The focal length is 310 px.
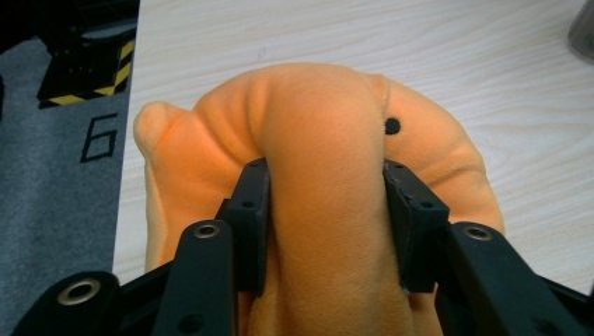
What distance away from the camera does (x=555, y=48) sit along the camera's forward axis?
235 millimetres

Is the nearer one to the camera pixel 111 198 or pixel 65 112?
pixel 111 198

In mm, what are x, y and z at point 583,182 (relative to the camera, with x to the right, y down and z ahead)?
(164, 8, 173)

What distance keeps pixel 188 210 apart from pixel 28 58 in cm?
181.8

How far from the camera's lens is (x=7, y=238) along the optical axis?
2.965ft

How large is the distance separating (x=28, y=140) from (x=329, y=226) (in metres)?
1.433

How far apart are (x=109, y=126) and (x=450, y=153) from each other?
4.119 ft

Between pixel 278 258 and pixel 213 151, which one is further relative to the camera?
pixel 213 151

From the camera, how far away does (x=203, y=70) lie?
0.252m

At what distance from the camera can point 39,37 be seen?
112.8cm

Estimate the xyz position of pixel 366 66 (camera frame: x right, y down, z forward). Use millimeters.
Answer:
(54, -80, 239)

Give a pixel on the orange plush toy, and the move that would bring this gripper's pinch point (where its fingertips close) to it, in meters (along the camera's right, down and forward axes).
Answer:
(325, 140), offset (-0.002, -0.015, -0.028)

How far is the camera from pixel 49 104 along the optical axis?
3.948 feet

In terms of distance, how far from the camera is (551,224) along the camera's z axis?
161 mm

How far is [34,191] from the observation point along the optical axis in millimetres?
984

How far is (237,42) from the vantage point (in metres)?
0.270

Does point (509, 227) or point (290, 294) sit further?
point (509, 227)

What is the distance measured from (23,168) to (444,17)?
1328 mm
